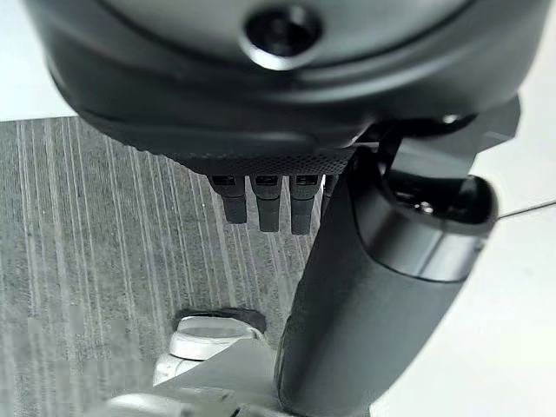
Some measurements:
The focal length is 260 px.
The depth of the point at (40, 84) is 19.1 in.
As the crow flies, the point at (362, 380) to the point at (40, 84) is 27.8 in.
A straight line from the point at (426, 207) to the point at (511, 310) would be 12.2 in long.
